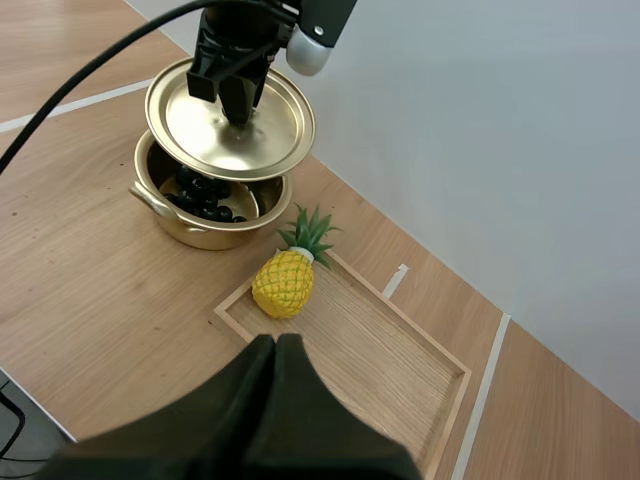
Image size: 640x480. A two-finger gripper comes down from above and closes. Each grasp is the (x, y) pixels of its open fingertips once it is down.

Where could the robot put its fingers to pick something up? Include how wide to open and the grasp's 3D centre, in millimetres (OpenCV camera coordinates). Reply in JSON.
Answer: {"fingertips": [[269, 255], [316, 298]], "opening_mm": 68, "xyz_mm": [-32, 35, 413]}

